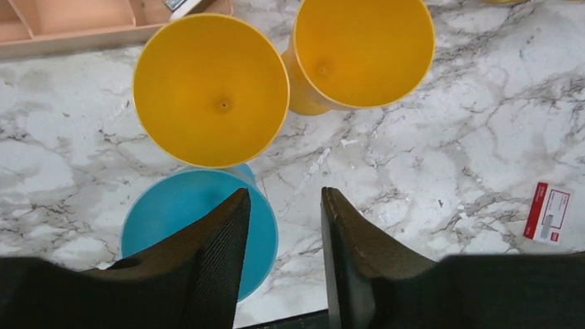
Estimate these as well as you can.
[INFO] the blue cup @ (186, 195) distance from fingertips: 7cm
